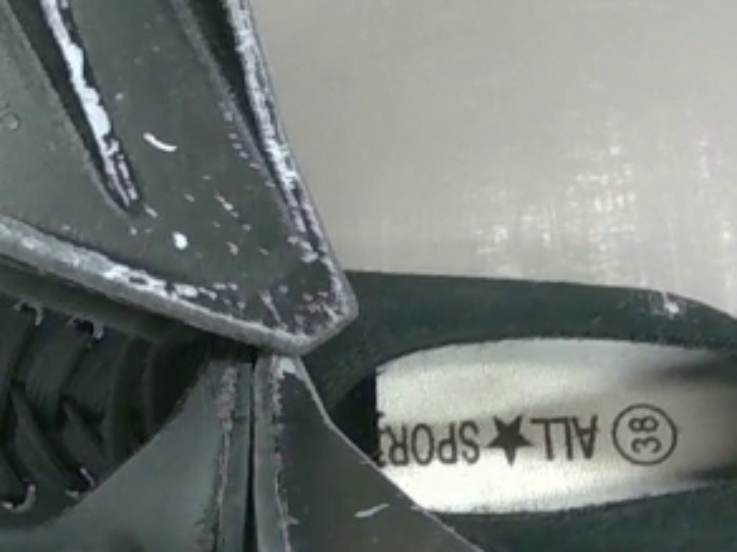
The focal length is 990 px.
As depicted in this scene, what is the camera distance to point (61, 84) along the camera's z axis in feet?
0.363

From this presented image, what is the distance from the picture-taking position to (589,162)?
0.259 metres

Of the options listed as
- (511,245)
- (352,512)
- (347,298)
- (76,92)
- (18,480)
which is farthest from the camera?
(511,245)

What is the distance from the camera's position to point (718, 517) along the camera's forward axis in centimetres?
17.4

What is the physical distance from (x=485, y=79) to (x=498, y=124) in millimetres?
14

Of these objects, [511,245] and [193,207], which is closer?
[193,207]

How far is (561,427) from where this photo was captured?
8.78 inches

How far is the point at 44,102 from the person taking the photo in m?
0.110

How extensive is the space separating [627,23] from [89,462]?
17.7cm

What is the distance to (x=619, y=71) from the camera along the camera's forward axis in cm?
26.4

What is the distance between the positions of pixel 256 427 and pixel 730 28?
0.203 metres

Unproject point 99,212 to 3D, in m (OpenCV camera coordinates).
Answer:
(-0.032, -0.007, 0.114)

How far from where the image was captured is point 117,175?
0.115m

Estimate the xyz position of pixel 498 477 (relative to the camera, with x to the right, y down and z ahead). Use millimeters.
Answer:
(28, 44, 223)

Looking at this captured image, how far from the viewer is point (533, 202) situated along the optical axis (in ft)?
0.845

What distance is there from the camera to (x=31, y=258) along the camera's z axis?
0.350 ft

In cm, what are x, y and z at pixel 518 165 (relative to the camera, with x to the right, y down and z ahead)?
(3.8, -2.9, 26.1)

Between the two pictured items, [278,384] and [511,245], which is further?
[511,245]

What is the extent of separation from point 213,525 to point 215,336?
0.058 metres

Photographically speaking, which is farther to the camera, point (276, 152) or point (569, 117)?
point (569, 117)

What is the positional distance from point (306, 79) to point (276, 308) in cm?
15.8

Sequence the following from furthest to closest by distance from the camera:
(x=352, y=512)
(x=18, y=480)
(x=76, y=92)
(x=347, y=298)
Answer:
1. (x=18, y=480)
2. (x=347, y=298)
3. (x=76, y=92)
4. (x=352, y=512)

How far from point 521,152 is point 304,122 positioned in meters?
0.059
